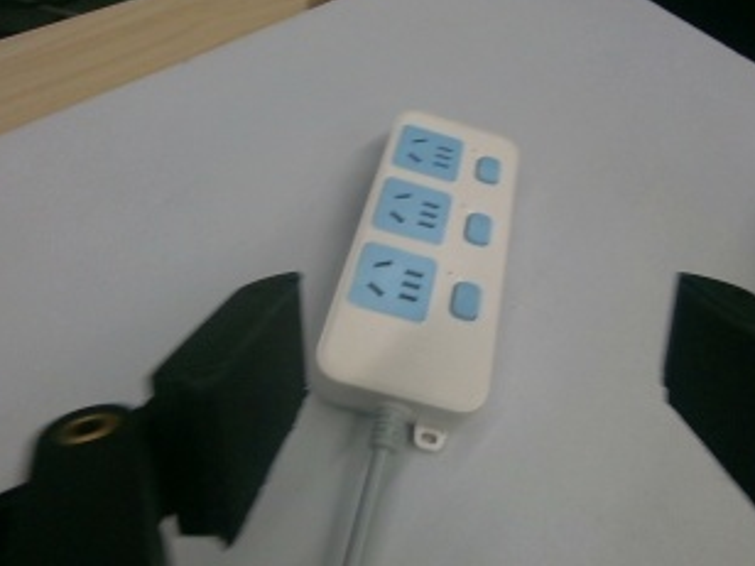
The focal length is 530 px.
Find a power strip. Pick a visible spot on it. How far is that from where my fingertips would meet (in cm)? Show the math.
Where the fingertips would meet: at (484, 307), depth: about 11.4 cm
Power strip: at (408, 341), depth: about 22.0 cm
Ahead = object depth - fingertip depth = 22.0 - 11.4 = 10.6 cm
Right of the fingertips: about -2.2 cm
Down from the fingertips: about 2.1 cm
Distance = sqrt(ahead^2 + right^2 + down^2) = sqrt(10.6^2 + (-2.2)^2 + 2.1^2) = 11.0 cm
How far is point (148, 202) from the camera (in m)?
0.26
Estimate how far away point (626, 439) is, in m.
0.25
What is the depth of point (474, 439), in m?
0.23
